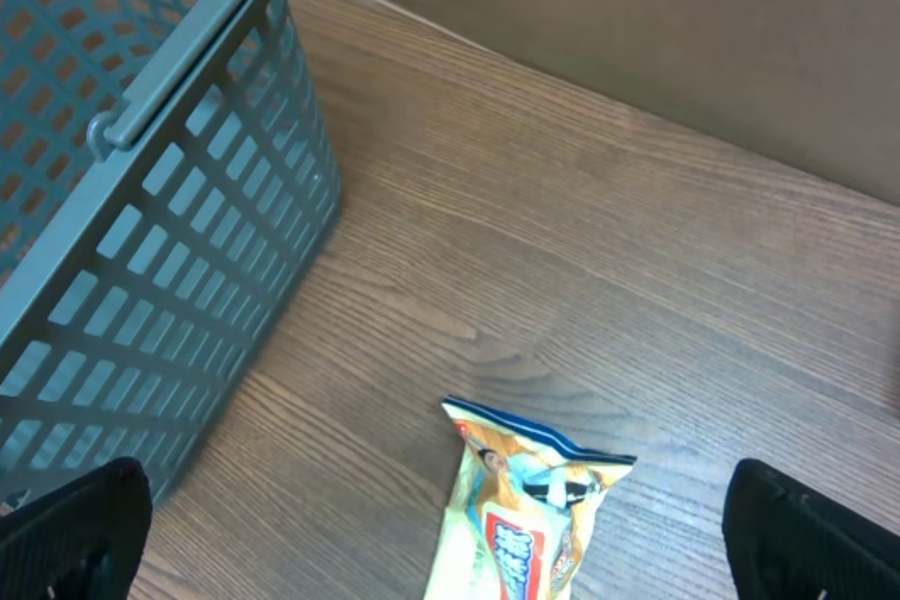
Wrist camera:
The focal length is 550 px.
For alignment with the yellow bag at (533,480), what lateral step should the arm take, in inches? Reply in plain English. Laterally, the yellow bag at (533,480) lies away from the gripper tips by 2.7 in to the right.
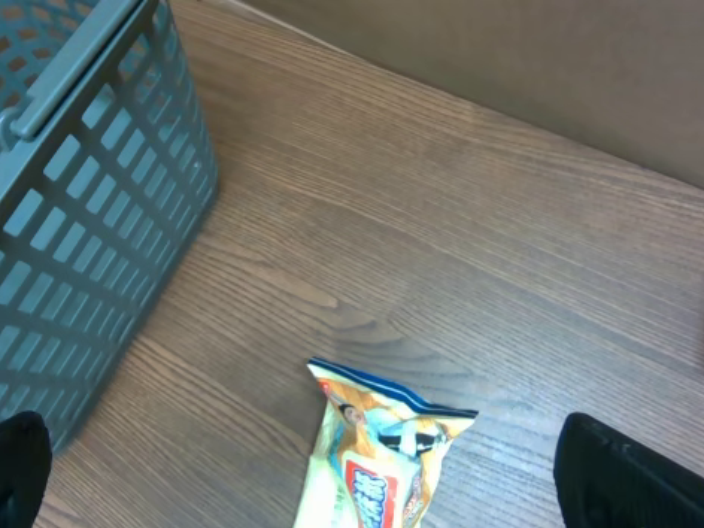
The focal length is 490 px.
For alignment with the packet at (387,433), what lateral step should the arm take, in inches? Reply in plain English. Laterally, the packet at (387,433) lies away from the gripper tips by 2.7 in to the right.
